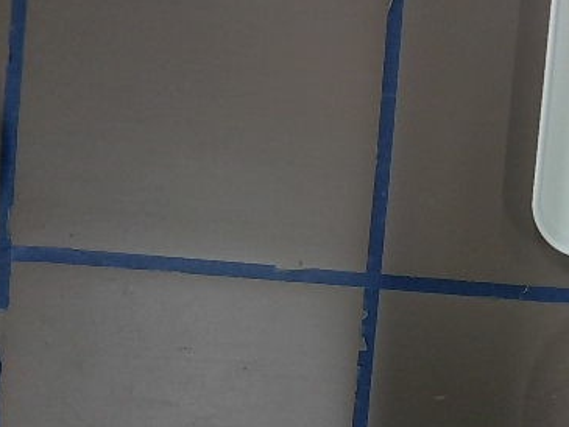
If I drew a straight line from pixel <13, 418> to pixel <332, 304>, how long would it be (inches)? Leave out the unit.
8.8
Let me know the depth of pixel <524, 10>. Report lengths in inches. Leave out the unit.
18.0
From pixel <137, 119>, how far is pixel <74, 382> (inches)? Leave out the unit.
7.0
